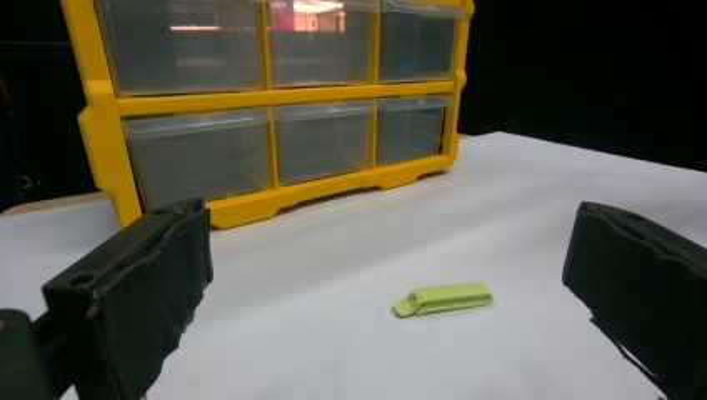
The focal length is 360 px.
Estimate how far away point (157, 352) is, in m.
0.073
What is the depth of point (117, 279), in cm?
6.3
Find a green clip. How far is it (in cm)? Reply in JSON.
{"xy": [444, 299], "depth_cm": 22.5}
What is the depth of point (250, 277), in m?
0.261
